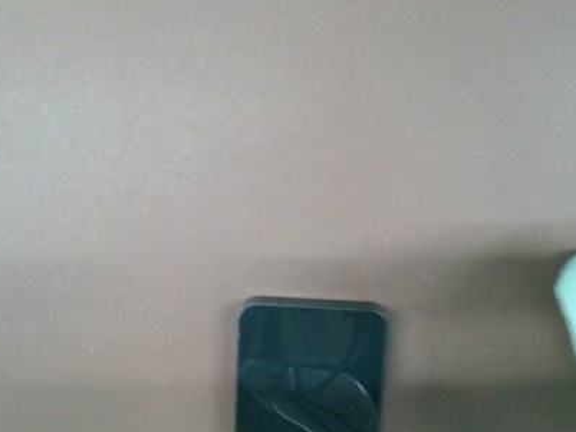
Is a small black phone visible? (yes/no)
Yes
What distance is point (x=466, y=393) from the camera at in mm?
278 mm
